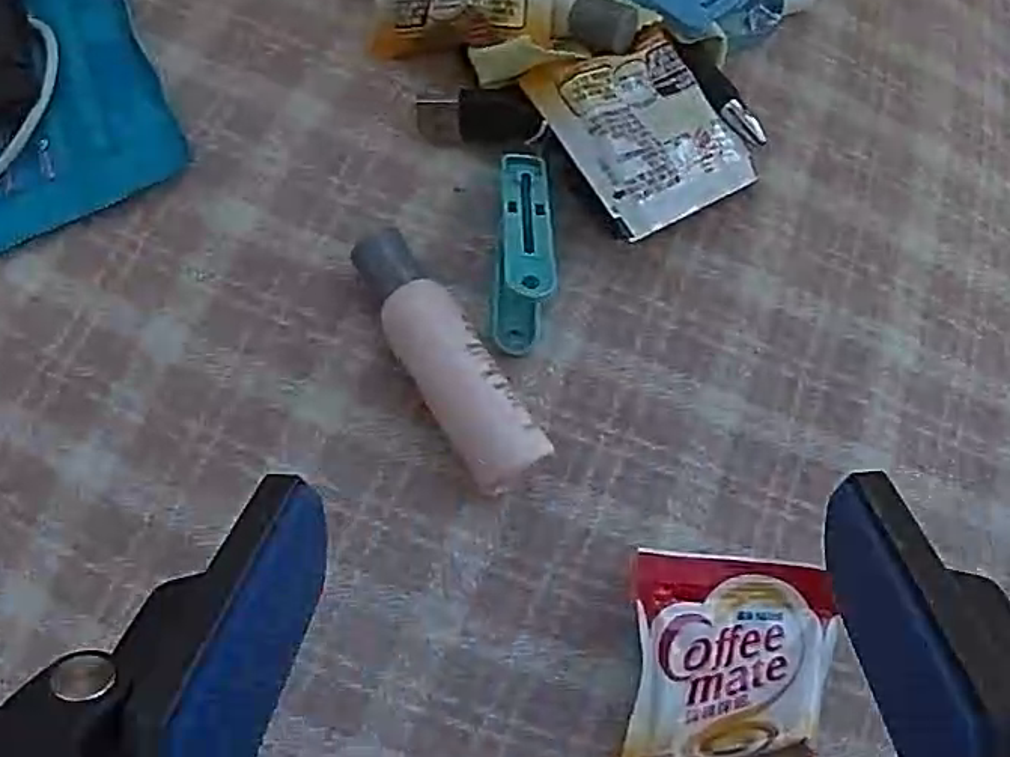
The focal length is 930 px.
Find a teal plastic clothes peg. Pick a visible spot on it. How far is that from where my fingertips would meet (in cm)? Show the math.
Where the fingertips would meet: pixel (576, 484), depth ≈ 13.1 cm
Teal plastic clothes peg: pixel (526, 247), depth ≈ 23.4 cm
Ahead = object depth - fingertip depth = 23.4 - 13.1 = 10.3 cm
Right of the fingertips ≈ -1.3 cm
Down from the fingertips ≈ -3.4 cm
Total distance = sqrt(ahead^2 + right^2 + down^2) = sqrt(10.3^2 + (-1.3)^2 + (-3.4)^2) = 10.9 cm
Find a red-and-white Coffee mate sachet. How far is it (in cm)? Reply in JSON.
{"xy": [724, 668], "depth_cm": 20.0}
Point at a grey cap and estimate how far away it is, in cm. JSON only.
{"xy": [387, 259], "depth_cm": 22.6}
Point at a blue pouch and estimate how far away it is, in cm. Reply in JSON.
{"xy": [89, 97], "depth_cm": 23.8}
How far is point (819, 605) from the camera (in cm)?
21.7
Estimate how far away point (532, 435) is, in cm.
21.0
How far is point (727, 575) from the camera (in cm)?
21.3
